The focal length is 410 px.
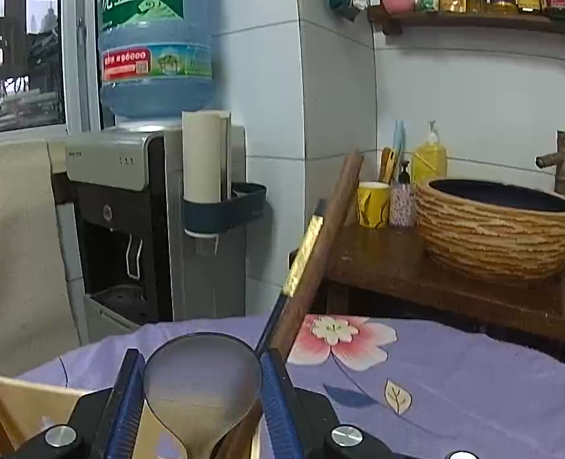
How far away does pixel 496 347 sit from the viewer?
0.461 meters

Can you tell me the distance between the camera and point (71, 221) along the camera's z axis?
35.80 inches

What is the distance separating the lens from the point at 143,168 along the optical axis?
697 millimetres

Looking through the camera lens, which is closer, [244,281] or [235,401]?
[235,401]

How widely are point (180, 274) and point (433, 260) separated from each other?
52.0 centimetres

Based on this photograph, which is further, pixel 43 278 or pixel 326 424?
pixel 43 278

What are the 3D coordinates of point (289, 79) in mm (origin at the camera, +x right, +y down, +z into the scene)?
(24, -315, 813)

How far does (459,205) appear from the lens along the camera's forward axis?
65.4 cm

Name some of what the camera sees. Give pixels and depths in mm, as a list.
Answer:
- purple tablecloth [498,422]: 329 mm
- grey spoon [202,383]: 113 mm

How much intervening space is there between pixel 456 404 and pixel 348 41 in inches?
34.22

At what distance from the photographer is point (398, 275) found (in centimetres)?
71.5

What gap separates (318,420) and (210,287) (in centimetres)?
83.7

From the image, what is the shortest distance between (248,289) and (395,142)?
57.0 centimetres

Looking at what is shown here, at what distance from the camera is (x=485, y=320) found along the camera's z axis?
0.613 meters

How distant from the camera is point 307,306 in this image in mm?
146

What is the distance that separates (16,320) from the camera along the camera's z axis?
0.811 metres

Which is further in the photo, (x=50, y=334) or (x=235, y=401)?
(x=50, y=334)

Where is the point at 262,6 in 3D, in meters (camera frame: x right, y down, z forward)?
(-0.023, -0.493, 0.798)
